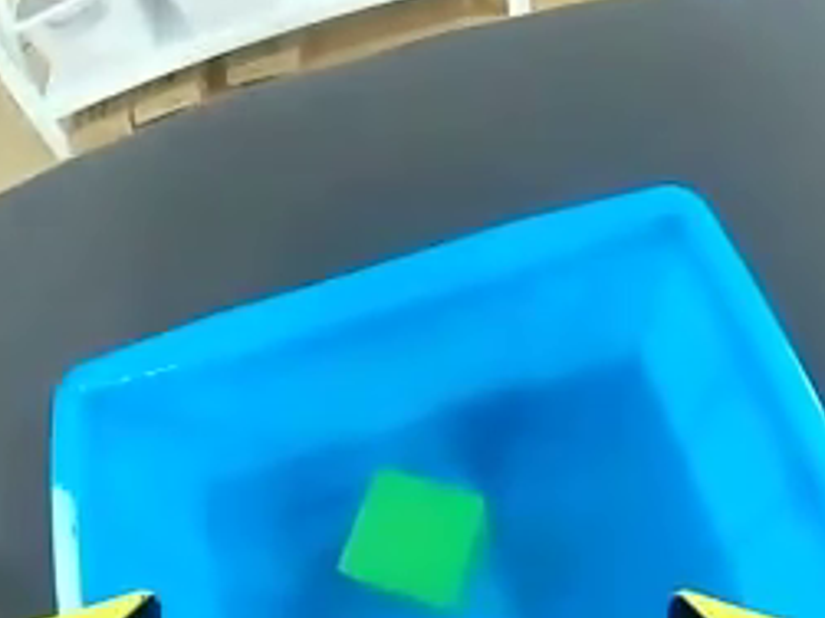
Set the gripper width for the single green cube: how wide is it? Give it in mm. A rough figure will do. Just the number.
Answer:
32
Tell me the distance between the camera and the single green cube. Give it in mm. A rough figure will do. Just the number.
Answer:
167
